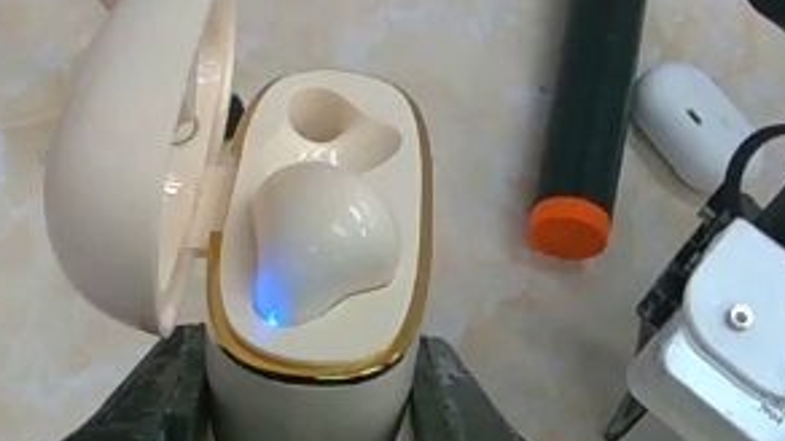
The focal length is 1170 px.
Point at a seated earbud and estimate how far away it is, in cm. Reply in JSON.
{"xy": [315, 237], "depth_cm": 11.3}
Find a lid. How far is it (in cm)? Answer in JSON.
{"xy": [127, 176], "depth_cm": 11.0}
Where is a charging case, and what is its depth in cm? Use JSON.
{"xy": [307, 350], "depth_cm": 11.1}
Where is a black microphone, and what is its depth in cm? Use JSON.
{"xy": [598, 28], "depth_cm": 50.6}
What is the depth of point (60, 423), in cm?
41.7
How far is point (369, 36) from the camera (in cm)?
53.2
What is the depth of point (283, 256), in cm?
11.3
